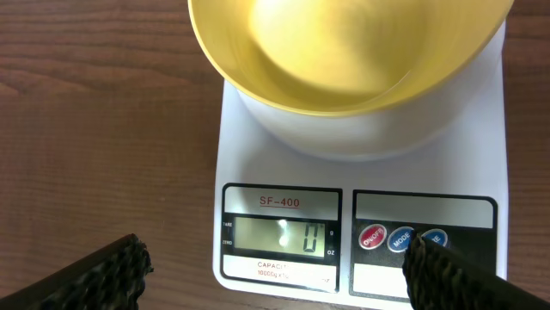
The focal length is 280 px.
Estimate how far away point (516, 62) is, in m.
0.160
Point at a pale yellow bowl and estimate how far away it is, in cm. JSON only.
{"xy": [323, 57], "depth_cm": 14.2}
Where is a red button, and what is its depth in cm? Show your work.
Pixel: (373, 233)
Edge pixels: (359, 236), (385, 236)
Span in pixels = 385 - 359 = 26 px
Real span ≈ 1.3 cm
Distance from the camera = focal length * real span / span in pixels = 280 * 1.3 / 26 = 14.0 cm
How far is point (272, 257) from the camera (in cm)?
15.7
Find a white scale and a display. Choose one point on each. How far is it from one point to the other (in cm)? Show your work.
White scale: at (296, 199), depth ≈ 15.5 cm
Display: at (281, 236), depth ≈ 15.6 cm
Difference across the image ≈ 2.3 cm
Depth difference = 15.6 - 15.5 = 0.1 cm
Distance = sqrt(difference across the image^2 + depth difference^2) = sqrt(2.3^2 + 0.1^2) = 2.3 cm
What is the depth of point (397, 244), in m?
0.144
